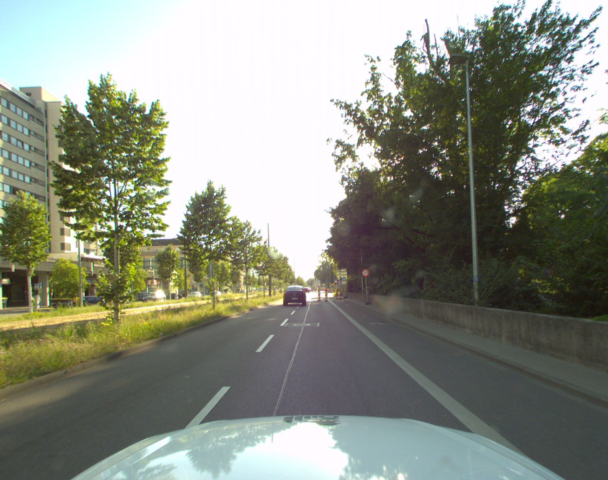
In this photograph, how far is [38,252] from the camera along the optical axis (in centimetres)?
2119

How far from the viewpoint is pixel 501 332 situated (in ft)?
26.7

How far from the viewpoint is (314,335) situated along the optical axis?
10743 millimetres

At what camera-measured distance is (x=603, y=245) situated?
328 inches

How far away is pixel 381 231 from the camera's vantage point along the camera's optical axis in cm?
2745

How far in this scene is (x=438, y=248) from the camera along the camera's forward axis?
627 inches

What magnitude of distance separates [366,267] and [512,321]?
84.7ft

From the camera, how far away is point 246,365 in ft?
21.9

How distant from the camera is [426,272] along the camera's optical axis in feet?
54.5

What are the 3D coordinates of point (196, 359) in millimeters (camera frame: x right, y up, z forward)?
(-2326, -2551, 7151)

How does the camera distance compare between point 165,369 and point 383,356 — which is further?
point 383,356

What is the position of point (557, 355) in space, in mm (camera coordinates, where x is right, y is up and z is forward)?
(4803, -2160, 6224)

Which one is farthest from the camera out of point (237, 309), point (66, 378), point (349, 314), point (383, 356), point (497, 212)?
point (237, 309)

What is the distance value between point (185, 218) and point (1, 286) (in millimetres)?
37285

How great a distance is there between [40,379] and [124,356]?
91.8 inches

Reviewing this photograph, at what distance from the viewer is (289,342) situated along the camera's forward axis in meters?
9.36

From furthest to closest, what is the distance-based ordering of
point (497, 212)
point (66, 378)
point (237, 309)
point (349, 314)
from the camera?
point (237, 309) → point (349, 314) → point (497, 212) → point (66, 378)

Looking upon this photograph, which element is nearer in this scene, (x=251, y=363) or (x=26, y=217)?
(x=251, y=363)

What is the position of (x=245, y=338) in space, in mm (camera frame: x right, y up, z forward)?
(-1777, -2965, 10122)

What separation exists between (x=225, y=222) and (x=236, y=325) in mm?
7610

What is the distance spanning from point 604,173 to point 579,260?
295cm

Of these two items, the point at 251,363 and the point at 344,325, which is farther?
the point at 344,325

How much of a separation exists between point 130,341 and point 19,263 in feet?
52.4
